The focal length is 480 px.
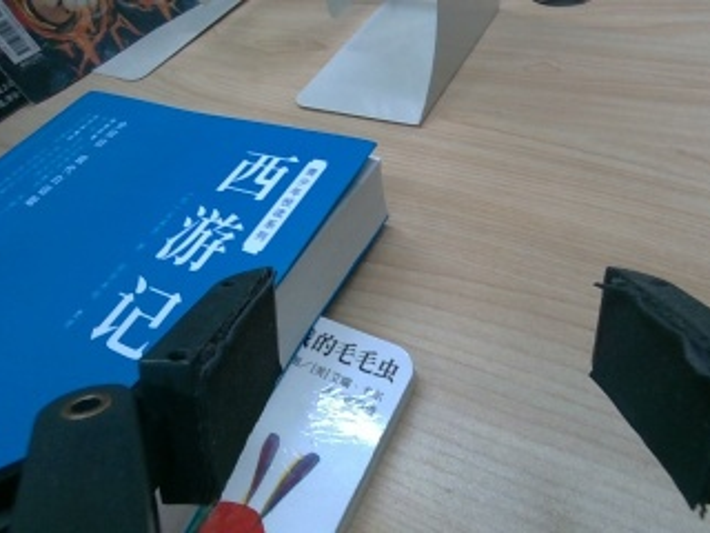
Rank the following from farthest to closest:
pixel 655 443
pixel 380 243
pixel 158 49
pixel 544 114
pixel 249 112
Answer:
pixel 158 49
pixel 249 112
pixel 544 114
pixel 380 243
pixel 655 443

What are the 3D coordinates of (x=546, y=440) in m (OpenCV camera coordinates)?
(0.061, 0.055, 0.147)

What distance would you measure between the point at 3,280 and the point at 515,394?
179 mm

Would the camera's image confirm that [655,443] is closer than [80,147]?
Yes

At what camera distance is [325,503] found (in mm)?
140

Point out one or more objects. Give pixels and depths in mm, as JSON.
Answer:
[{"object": "thin white book", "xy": [322, 427], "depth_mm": 154}]

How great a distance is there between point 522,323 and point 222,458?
0.427 ft

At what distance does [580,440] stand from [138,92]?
1.114 feet

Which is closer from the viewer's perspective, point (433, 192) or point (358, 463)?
point (358, 463)

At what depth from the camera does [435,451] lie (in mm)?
153

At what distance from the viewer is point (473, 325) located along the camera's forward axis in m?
0.176

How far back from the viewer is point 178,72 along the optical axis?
34.7cm

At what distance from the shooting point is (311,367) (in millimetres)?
167

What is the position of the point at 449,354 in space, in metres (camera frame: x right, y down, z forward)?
(0.034, 0.032, 0.172)

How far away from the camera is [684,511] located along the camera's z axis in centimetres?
12.7

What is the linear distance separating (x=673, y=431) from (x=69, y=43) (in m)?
0.425

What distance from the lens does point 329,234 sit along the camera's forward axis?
168 millimetres

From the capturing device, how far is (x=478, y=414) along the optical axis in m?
0.157
